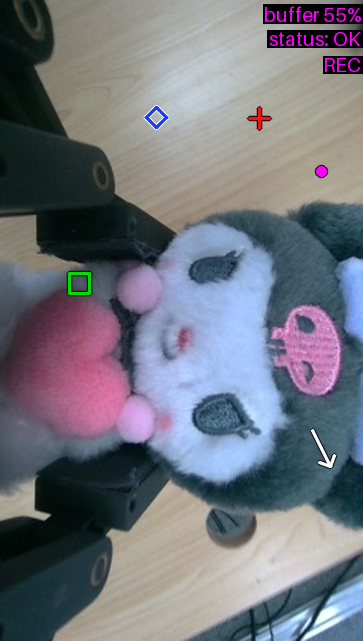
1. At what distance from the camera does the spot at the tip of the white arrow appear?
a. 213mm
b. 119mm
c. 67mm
c. 67mm
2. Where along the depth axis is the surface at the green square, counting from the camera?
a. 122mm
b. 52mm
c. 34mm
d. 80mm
d. 80mm
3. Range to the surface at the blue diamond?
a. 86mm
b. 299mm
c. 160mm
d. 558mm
b. 299mm
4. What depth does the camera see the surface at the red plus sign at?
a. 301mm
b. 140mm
a. 301mm
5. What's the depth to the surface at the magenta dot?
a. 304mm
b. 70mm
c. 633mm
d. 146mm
a. 304mm
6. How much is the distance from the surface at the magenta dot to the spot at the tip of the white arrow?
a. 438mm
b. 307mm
b. 307mm
